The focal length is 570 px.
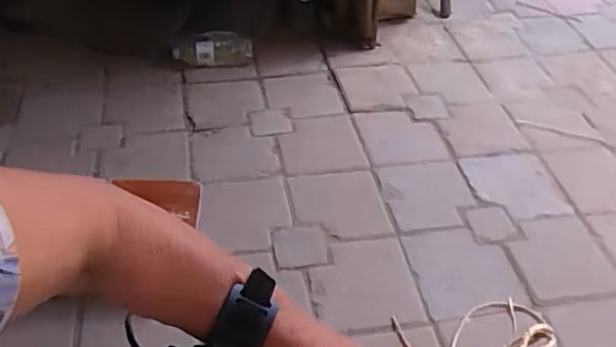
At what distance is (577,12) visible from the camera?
2.00 meters

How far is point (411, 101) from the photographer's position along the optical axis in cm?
151.1

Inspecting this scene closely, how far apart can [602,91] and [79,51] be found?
148.5 centimetres

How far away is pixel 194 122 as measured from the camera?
1458 mm

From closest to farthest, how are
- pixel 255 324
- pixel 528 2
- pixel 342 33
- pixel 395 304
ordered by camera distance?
pixel 255 324, pixel 395 304, pixel 342 33, pixel 528 2

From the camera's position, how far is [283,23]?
1.84 meters

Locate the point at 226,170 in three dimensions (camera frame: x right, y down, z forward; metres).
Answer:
(-0.186, -0.006, 1.304)

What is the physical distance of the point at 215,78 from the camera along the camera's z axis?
159.5 centimetres

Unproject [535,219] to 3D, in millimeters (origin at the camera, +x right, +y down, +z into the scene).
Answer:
(485, 97, 1226)

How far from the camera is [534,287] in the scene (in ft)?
3.56

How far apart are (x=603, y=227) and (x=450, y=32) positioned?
81.7cm

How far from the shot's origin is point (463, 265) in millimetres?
1117

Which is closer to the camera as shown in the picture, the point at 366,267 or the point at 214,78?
the point at 366,267

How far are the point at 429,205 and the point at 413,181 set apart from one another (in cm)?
7.8

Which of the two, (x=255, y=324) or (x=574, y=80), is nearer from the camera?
(x=255, y=324)

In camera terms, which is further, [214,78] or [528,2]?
[528,2]

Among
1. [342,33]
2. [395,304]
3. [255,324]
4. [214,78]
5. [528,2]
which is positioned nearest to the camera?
[255,324]

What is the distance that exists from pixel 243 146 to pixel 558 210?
0.73m

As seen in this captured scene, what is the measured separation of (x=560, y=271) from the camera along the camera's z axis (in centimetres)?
112.1

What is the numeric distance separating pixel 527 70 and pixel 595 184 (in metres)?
0.48

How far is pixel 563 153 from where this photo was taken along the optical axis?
139.4cm

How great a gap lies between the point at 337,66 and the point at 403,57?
0.21 metres

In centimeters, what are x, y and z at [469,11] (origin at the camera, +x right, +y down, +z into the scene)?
(53.4, -53.8, 190.4)
